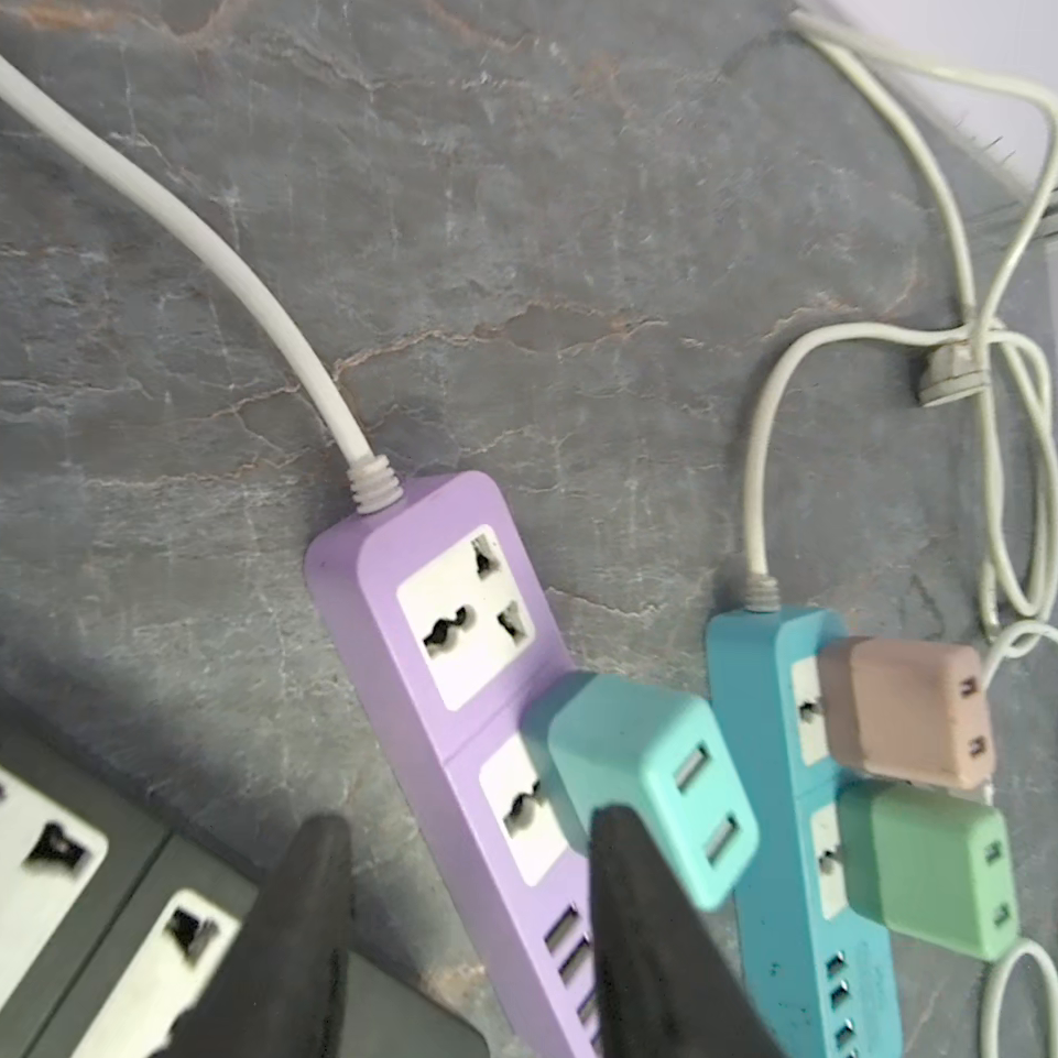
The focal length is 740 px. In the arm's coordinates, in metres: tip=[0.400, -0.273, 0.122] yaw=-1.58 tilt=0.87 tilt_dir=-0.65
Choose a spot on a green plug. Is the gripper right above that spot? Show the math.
Green plug: at (924, 846)
Going straight down, the gripper lands at: (193, 735)
Offset right in the image ~ 0.223 m
Offset up in the image ~ -0.048 m
Image right, in the arm's axes = (cos(yaw), sin(yaw)) = (cos(-1.58), sin(-1.58)) = (-0.009, -1.000)
Image up, in the arm's axes = (-sin(yaw), cos(yaw)) = (1.000, -0.009)
Move = offset right * image right + offset up * image up = 0.223 * (-0.009, -1.000) + (-0.048) * (1.000, -0.009) = (-0.050, -0.223) m
New position = tip + move = (0.400, -0.273) + (-0.050, -0.223) = (0.350, -0.496) m
Distance to move = sqrt((-0.050)**2 + (-0.223)**2) = 0.229 m
Lined up (within 0.02 m)? 0.229 >= 0.02, so no
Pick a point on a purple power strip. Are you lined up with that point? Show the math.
Purple power strip: at (373, 562)
Going straight down, the gripper lands at: (193, 735)
Offset right in the image ~ 0.032 m
Offset up in the image ~ 0.038 m
Image right, in the arm's axes = (cos(yaw), sin(yaw)) = (cos(-1.58), sin(-1.58)) = (-0.009, -1.000)
Image up, in the arm's axes = (-sin(yaw), cos(yaw)) = (1.000, -0.009)
Move = offset right * image right + offset up * image up = 0.032 * (-0.009, -1.000) + 0.038 * (1.000, -0.009) = (0.038, -0.032) m
New position = tip + move = (0.400, -0.273) + (0.038, -0.032) = (0.438, -0.305) m
Distance to move = sqrt(0.038**2 + (-0.032)**2) = 0.050 m
Lined up (within 0.02 m)? 0.050 >= 0.02, so no
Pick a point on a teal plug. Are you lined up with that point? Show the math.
Teal plug: at (631, 744)
Going straight down, the gripper lands at: (193, 735)
Offset right in the image ~ 0.075 m
Offset up in the image ~ 0.000 m
Image right, in the arm's axes = (cos(yaw), sin(yaw)) = (cos(-1.58), sin(-1.58)) = (-0.009, -1.000)
Image up, in the arm's axes = (-sin(yaw), cos(yaw)) = (1.000, -0.009)
Move = offset right * image right + offset up * image up = 0.075 * (-0.009, -1.000) + 0.000 * (1.000, -0.009) = (-0.001, -0.075) m
New position = tip + move = (0.400, -0.273) + (-0.001, -0.075) = (0.399, -0.348) m
Distance to move = sqrt((-0.001)**2 + (-0.075)**2) = 0.075 m
Lined up (within 0.02 m)? 0.075 >= 0.02, so no
